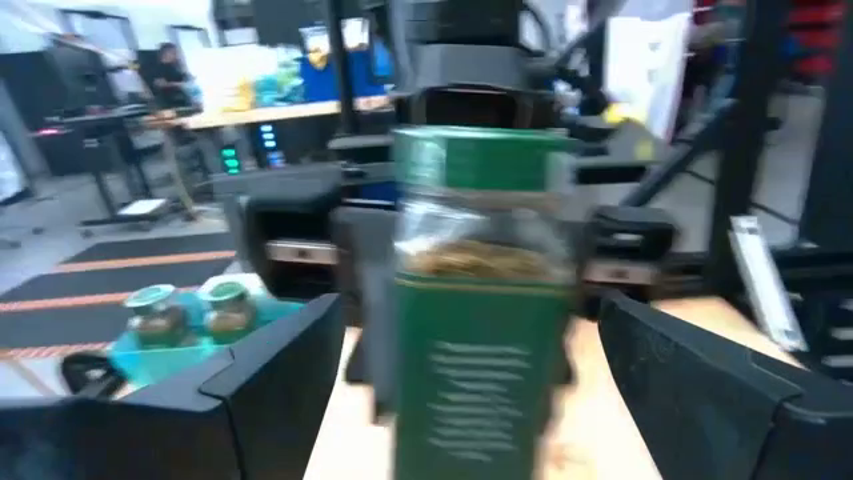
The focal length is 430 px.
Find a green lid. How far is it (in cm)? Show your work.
Position in the image: (448, 158)
Edges: (481, 190), (483, 129)
Size in the image = sqrt((483 - 481)^2 + (190 - 129)^2) = 61 px
True size: about 1.3 cm
Depth = focal length * true size / size in the image = 430 * 1.3 / 61 = 9.2 cm
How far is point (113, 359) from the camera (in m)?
0.443
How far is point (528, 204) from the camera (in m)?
0.098
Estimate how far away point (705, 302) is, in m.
0.534
